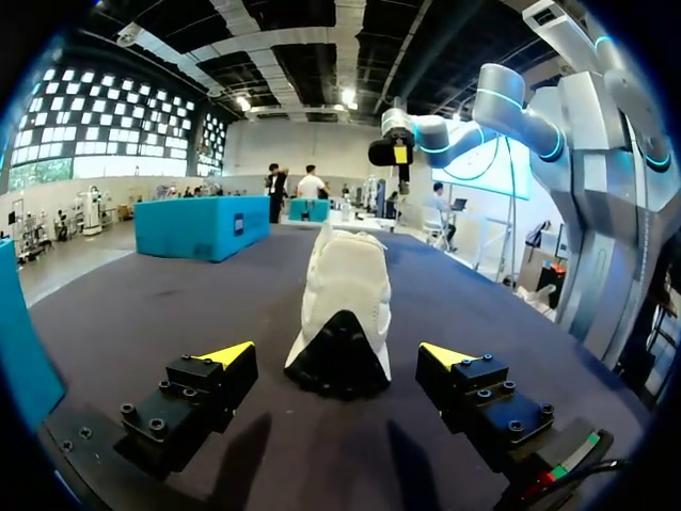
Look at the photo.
Seen from the camera, the spot at (394, 86) lies at a depth of 443.6 cm.
The distance from the camera to the spot at (441, 138) is 55.5 cm.
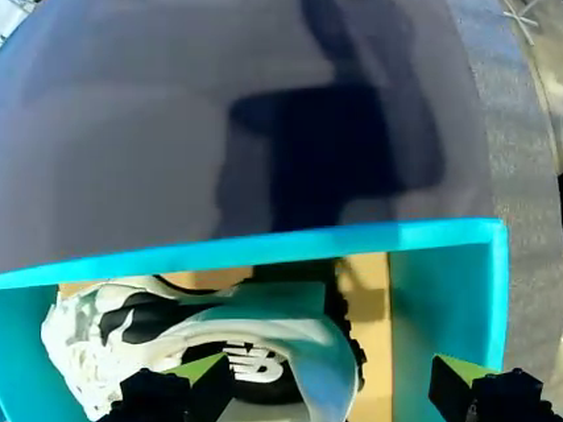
Seen from the camera, the spot at (419, 300) lies at a depth of 14.8 cm.
The distance from the camera to the spot at (455, 199) is 21.2 cm.
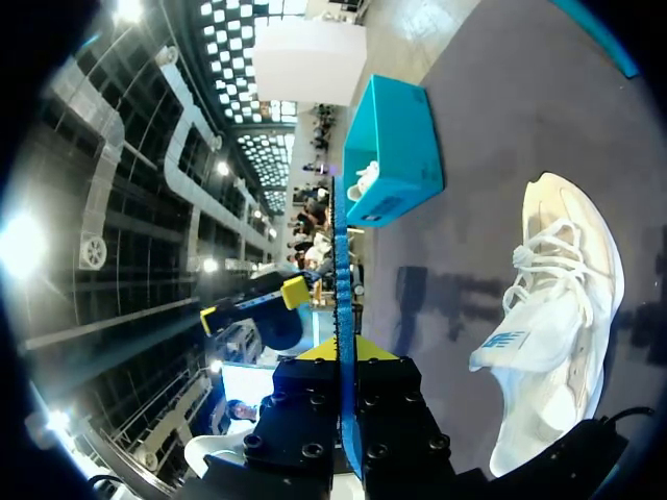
Seen from the camera, the spot at (311, 108) lies at a depth of 611.1 cm.
The distance from the camera to the spot at (239, 343) is 674.3 cm.
